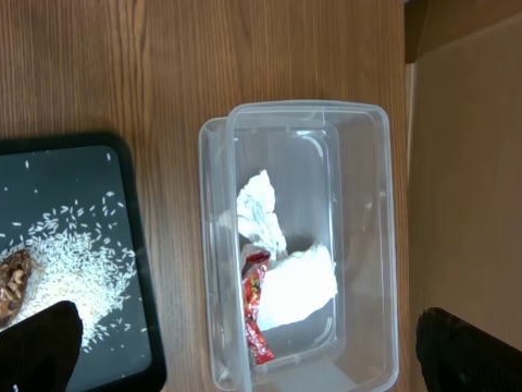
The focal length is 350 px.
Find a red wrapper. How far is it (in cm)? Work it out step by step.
Location: (258, 260)
Edge pixels: (255, 254), (260, 364)
Span in the image = √((260 − 255)² + (364 − 254)²) = 110 px
True span ≈ 12.7 cm
Distance = focal length × true span / span in the image = 350 × 12.7 / 110 = 40.4 cm
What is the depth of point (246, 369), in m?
0.324
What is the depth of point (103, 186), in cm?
36.4
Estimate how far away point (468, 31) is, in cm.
49.5
